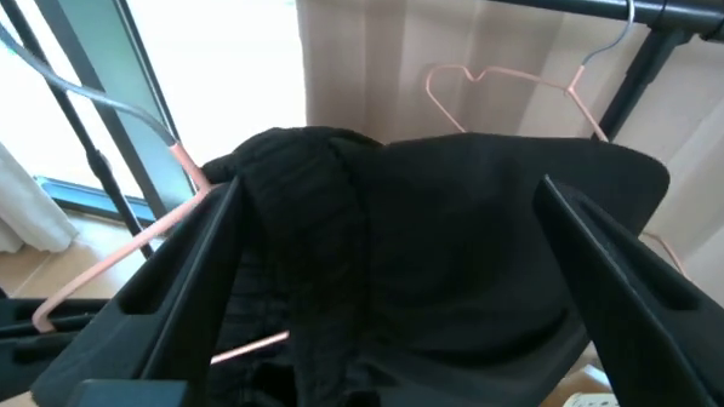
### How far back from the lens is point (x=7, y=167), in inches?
46.8in

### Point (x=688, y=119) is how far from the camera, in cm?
56.8cm

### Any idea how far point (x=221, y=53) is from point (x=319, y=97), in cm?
42.0cm

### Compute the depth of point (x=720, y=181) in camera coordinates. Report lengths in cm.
63.1cm

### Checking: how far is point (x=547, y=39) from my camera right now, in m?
0.552m

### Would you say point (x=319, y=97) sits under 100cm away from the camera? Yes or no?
Yes

